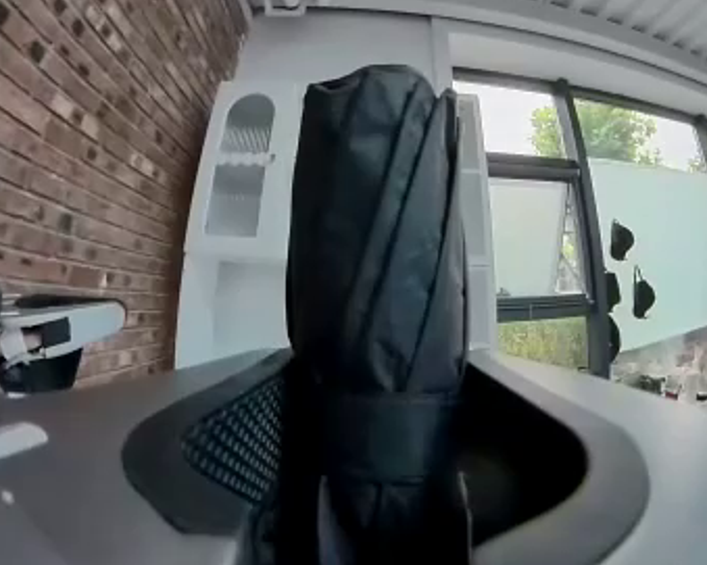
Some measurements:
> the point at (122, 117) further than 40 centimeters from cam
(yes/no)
yes
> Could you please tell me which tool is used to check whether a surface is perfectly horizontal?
A spirit level
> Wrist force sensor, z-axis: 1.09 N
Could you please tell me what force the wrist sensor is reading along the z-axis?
1.09 N
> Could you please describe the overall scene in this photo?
A dark, folded fabric object that looks like a compact umbrella stands upright close to the camera, in front of a dark surface with rounded openings. Behind it are a white cabinet, a brick wall on the left and large windows on the right. Trees and other plants are visible outside.
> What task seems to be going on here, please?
Handling a folded umbrella
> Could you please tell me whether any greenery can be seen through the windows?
Yes, there is greenery outside.
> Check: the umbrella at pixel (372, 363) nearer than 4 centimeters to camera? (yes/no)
no
